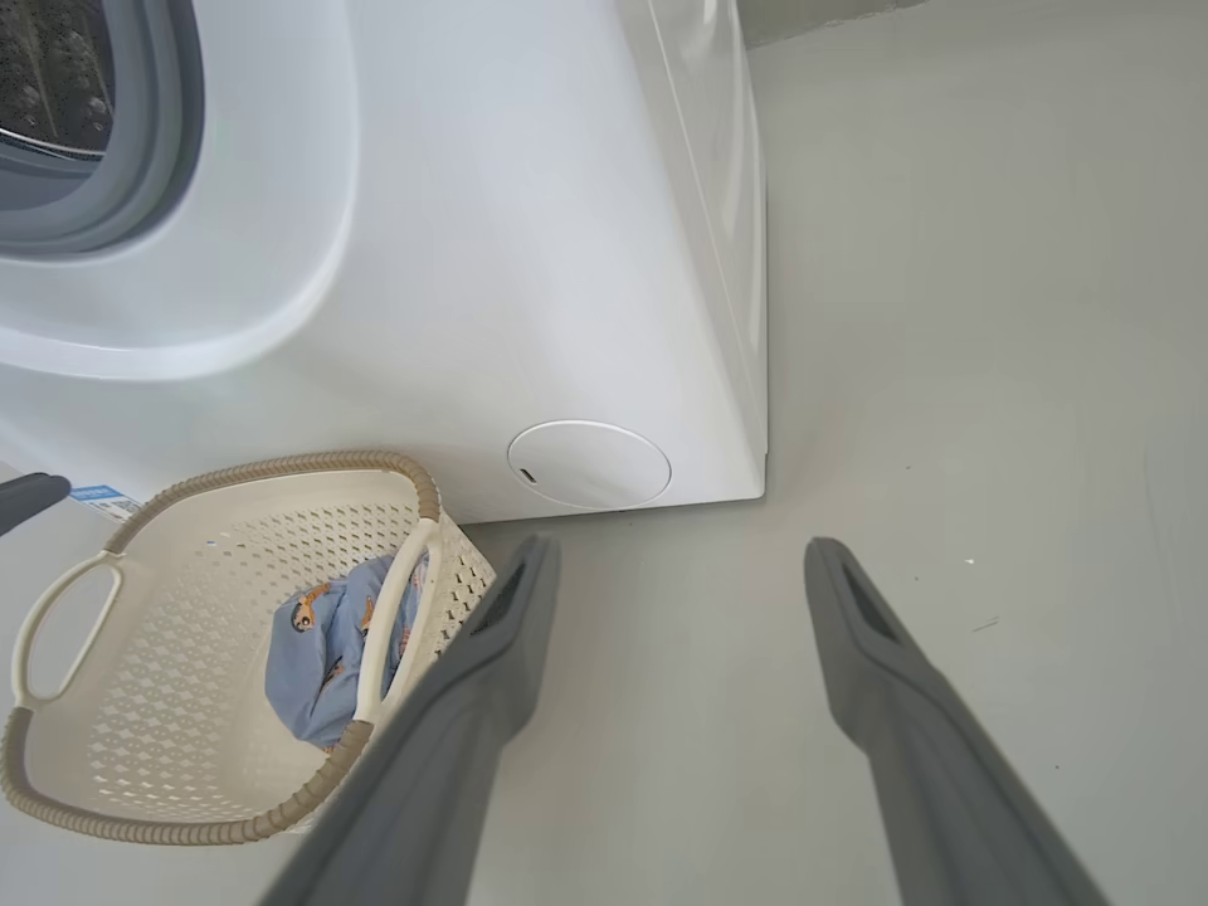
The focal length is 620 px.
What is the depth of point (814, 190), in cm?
61.0
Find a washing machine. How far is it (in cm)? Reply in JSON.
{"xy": [268, 228], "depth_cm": 28.1}
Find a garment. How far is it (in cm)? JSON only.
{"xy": [318, 620], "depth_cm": 46.0}
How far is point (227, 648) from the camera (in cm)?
47.4
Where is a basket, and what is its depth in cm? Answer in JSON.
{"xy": [156, 756], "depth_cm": 41.2}
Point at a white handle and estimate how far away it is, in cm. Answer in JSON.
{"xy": [28, 700], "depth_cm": 35.8}
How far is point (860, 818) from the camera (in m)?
0.314
